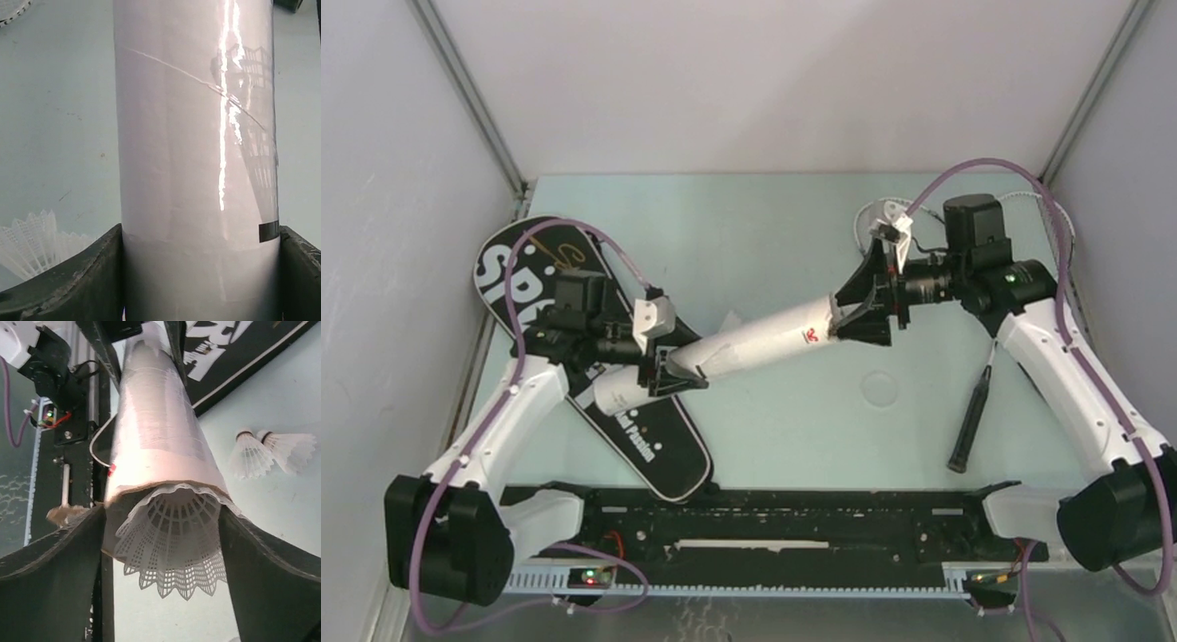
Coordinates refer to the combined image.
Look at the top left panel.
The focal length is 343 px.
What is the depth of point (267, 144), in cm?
11.7
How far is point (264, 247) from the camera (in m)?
0.114
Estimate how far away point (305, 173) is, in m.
0.366
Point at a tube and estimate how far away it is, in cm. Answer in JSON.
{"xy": [195, 119], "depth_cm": 10.5}
